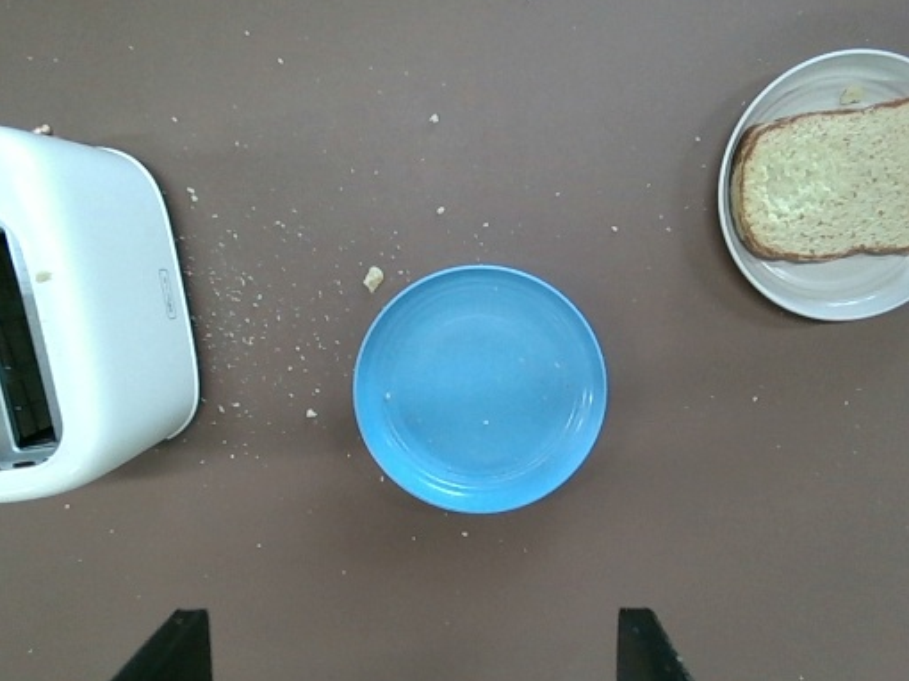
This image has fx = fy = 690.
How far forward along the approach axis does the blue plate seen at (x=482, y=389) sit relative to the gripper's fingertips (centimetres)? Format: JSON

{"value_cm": 39.6}

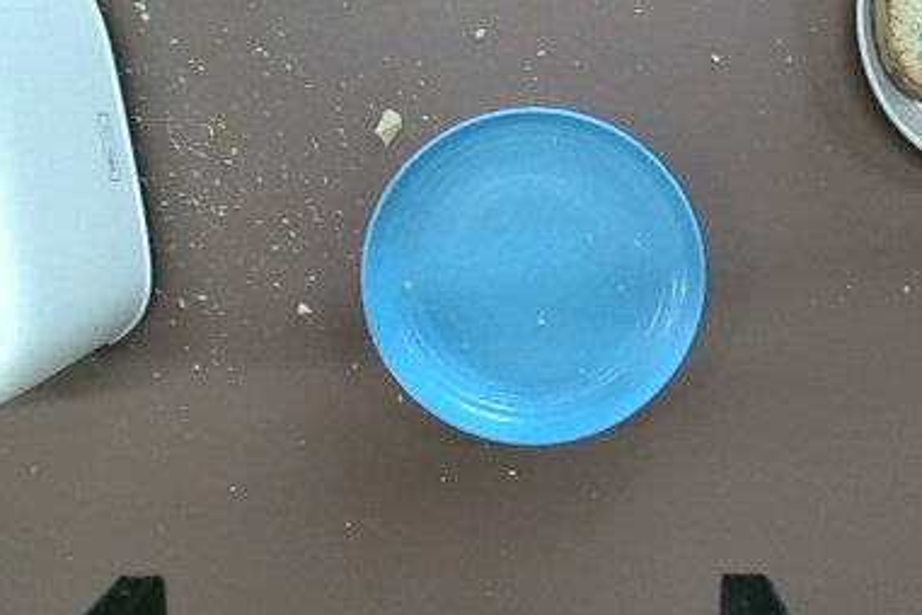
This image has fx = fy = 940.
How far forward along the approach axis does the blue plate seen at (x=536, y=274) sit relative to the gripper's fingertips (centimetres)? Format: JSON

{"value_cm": 39.5}

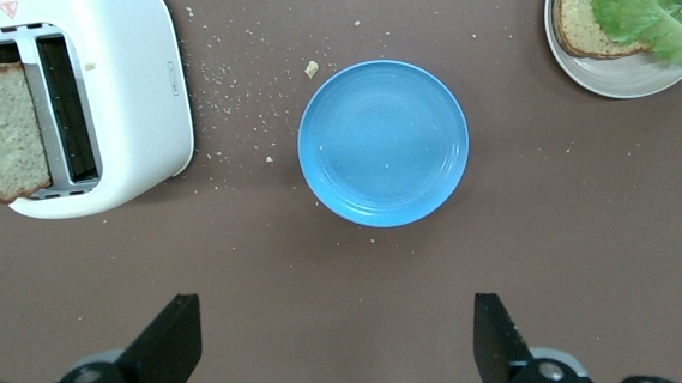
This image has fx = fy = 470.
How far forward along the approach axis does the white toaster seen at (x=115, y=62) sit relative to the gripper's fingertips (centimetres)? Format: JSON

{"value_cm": 24.5}

